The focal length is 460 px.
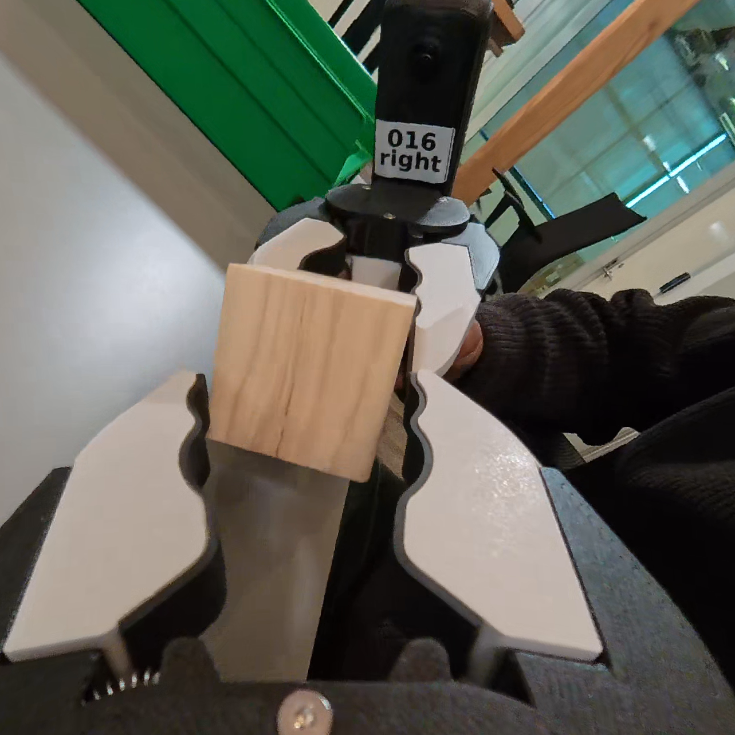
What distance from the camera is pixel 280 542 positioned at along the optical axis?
197 mm

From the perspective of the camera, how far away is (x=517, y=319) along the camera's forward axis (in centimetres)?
38.4

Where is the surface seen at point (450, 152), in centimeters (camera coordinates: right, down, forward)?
(3.8, -10.4, 24.5)

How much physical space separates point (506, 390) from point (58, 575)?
346 millimetres

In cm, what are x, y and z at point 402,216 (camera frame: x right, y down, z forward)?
(1.4, -7.0, 22.9)

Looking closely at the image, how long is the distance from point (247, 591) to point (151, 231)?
201mm

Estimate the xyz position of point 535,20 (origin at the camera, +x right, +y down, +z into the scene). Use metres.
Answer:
(1.670, -3.551, 5.374)

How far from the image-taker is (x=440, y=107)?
0.23 m

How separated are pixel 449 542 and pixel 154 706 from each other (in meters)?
0.05

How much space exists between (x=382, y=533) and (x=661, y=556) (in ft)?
0.49

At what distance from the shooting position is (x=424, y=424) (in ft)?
0.34

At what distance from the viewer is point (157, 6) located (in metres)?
0.34

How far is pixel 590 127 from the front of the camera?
5.34 meters

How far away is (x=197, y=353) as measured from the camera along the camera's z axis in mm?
227

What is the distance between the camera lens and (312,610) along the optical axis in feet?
0.62

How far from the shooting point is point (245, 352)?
0.12m

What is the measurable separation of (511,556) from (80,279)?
208 millimetres
